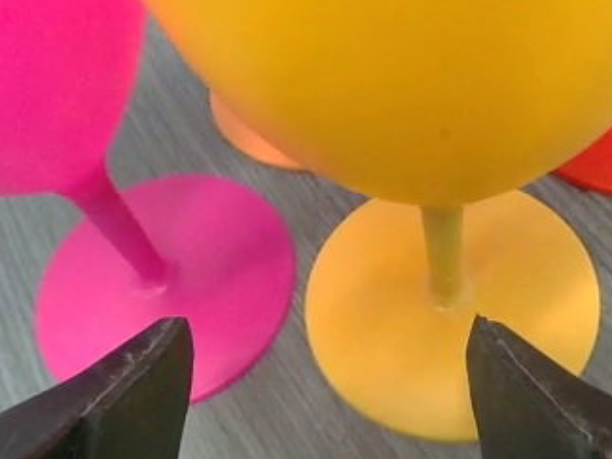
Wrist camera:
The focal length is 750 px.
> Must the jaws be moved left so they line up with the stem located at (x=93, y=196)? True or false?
true
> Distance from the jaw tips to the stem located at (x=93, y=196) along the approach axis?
3.1 centimeters.
